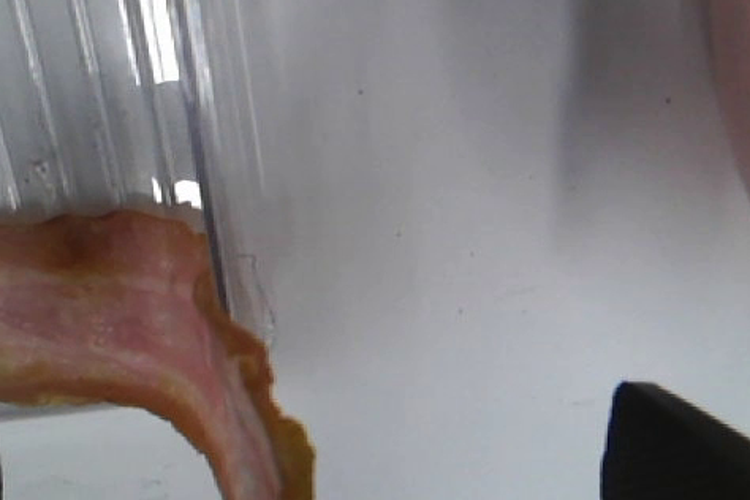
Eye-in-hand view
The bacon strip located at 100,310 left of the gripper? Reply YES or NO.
YES

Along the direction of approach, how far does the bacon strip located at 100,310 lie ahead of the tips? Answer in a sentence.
In the gripper's forward direction, the gap from the tips to the bacon strip located at 100,310 measures 2.0 in.

